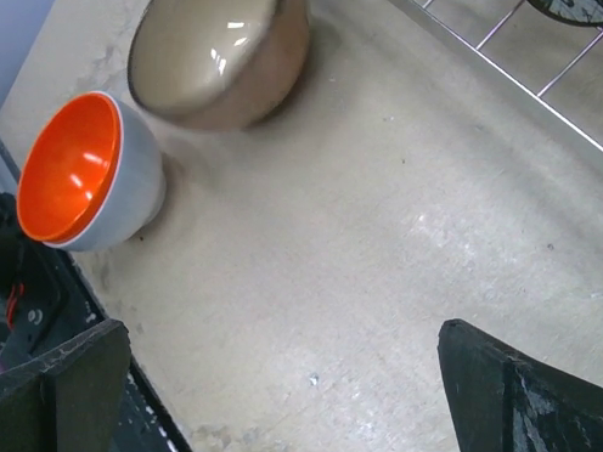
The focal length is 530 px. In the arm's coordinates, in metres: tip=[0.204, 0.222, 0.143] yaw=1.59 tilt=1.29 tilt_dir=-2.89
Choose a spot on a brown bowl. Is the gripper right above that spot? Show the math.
Brown bowl: pixel (220, 40)
Where the gripper would land: (459, 373)
Error right in the image ~ -0.119 m
Error up in the image ~ 0.224 m
Image right, in the arm's axes = (cos(yaw), sin(yaw)) = (cos(1.59), sin(1.59)) = (-0.019, 1.000)
Image up, in the arm's axes = (-sin(yaw), cos(yaw)) = (-1.000, -0.019)
Move = error right * image right + error up * image up = -0.119 * (-0.019, 1.000) + 0.224 * (-1.000, -0.019) = (-0.222, -0.123) m
Target = tip + move = (0.204, 0.222) + (-0.222, -0.123) = (-0.018, 0.099) m
Distance to move = sqrt((-0.222)**2 + (-0.123)**2) = 0.254 m
Lined up (within 0.02 m)? 0.254 >= 0.02, so no
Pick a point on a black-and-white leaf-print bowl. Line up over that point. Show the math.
Black-and-white leaf-print bowl: pixel (570, 1)
Where the gripper would land: (459, 373)
Error right in the image ~ 0.079 m
Error up in the image ~ 0.121 m
Image right, in the arm's axes = (cos(yaw), sin(yaw)) = (cos(1.59), sin(1.59)) = (-0.019, 1.000)
Image up, in the arm's axes = (-sin(yaw), cos(yaw)) = (-1.000, -0.019)
Move = error right * image right + error up * image up = 0.079 * (-0.019, 1.000) + 0.121 * (-1.000, -0.019) = (-0.123, 0.077) m
Target = tip + move = (0.204, 0.222) + (-0.123, 0.077) = (0.081, 0.299) m
Distance to move = sqrt((-0.123)**2 + 0.077**2) = 0.145 m
Already lined up (within 0.02 m)? 0.145 >= 0.02, so no
